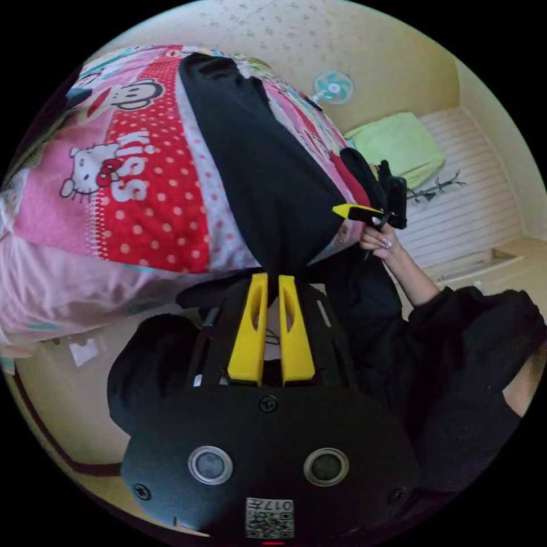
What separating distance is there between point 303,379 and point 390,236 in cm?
36.2

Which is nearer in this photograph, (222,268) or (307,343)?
(307,343)

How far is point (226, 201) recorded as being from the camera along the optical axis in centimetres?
17.0

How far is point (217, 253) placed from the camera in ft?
0.58

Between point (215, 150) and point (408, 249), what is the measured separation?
2818 millimetres

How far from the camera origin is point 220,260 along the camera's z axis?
18.4 cm

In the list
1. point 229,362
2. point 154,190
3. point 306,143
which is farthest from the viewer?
point 306,143

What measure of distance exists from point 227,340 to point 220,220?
14.0 centimetres

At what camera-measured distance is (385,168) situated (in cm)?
65.9

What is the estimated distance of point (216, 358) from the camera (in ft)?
0.21

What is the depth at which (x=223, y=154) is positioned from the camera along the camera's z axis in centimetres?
16.7

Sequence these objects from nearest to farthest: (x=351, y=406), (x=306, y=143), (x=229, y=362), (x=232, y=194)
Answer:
(x=351, y=406) → (x=229, y=362) → (x=232, y=194) → (x=306, y=143)

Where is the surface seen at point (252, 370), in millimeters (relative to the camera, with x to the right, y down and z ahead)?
(-10, 40, 63)

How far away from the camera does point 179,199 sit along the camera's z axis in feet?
0.44

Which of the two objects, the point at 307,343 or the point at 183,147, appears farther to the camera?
the point at 183,147

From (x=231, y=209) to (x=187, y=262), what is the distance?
0.258 feet

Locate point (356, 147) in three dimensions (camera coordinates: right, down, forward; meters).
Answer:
(1.063, -1.730, 1.525)

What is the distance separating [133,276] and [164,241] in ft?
0.15

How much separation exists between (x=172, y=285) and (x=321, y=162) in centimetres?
56.8

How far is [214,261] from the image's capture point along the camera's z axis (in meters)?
0.18

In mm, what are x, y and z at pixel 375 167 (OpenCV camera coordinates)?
(560, -628, 675)

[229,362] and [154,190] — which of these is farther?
[154,190]

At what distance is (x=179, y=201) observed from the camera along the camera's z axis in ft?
0.44
